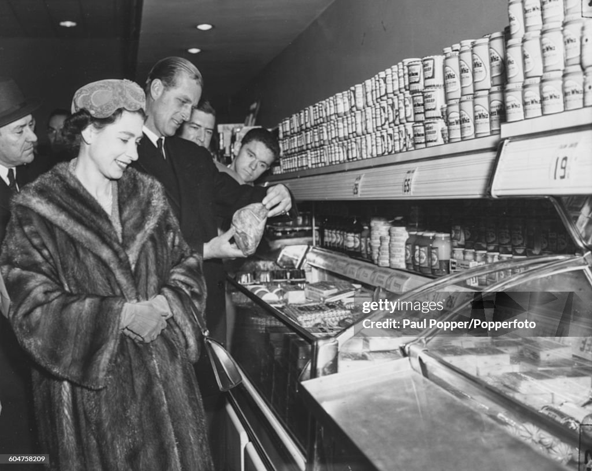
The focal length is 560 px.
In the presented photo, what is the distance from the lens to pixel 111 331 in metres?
1.69

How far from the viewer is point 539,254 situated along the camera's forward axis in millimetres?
1495

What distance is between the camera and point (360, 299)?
254 cm

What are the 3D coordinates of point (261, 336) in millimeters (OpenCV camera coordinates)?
(-159, 460, 2531)

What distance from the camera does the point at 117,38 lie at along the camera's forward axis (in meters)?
4.98

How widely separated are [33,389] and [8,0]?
3.33 metres

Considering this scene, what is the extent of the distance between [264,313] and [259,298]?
21 cm

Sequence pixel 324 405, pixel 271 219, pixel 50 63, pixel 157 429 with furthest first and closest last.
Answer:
pixel 50 63
pixel 271 219
pixel 157 429
pixel 324 405

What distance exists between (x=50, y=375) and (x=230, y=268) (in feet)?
6.51

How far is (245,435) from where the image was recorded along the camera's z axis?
82.3 inches

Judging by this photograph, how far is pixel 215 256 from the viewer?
7.87ft

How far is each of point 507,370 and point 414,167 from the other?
0.70 metres

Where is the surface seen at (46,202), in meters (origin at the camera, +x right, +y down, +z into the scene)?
(-0.76, -0.10, 1.69)

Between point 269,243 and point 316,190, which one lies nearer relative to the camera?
point 316,190

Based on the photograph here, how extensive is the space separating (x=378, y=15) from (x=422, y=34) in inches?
20.4

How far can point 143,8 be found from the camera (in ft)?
11.7

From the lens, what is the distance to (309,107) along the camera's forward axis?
9.99ft

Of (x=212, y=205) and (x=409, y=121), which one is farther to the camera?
(x=212, y=205)

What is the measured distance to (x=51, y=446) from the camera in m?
1.73

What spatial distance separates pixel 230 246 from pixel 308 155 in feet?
3.19

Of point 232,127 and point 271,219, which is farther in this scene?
point 232,127

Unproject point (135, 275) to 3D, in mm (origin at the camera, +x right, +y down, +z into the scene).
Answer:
(-524, 129, 1815)

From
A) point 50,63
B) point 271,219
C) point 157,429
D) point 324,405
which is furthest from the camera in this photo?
point 50,63
